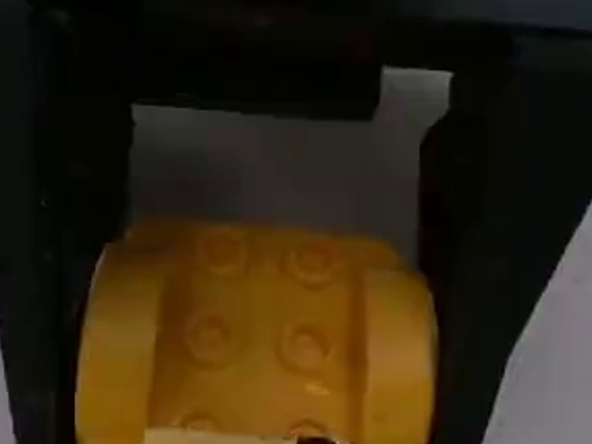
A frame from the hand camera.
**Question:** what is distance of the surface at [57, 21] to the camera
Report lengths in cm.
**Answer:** 11.0 centimetres

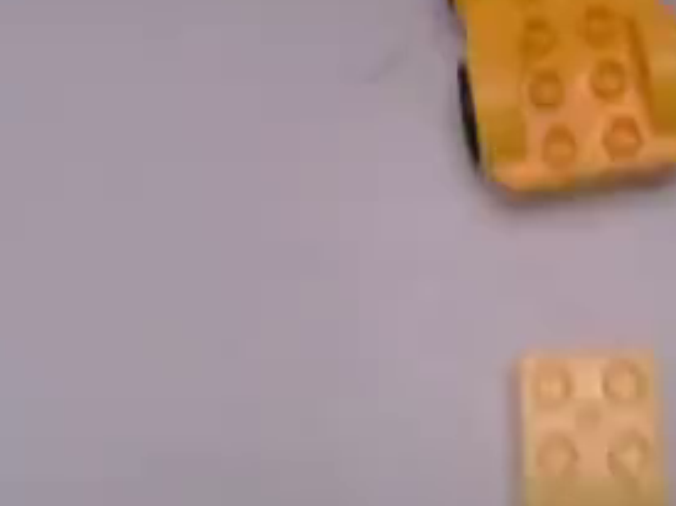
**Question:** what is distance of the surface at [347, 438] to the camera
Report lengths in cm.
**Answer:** 24.7 centimetres

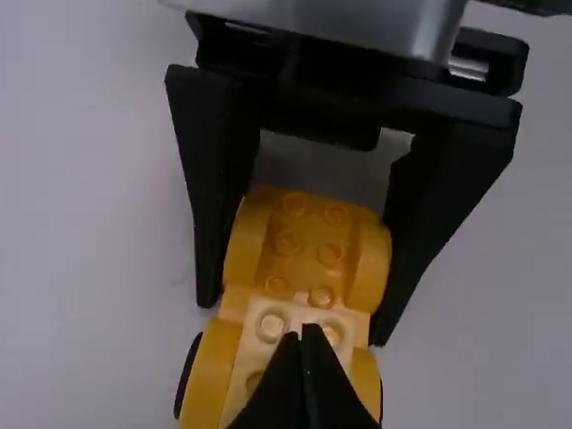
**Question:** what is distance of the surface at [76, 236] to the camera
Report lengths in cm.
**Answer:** 14.6 centimetres

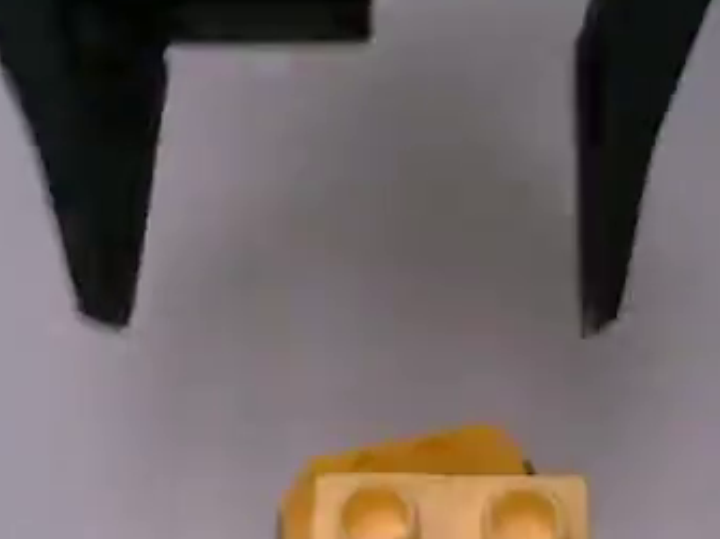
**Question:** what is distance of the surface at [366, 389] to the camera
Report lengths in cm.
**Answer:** 23.6 centimetres

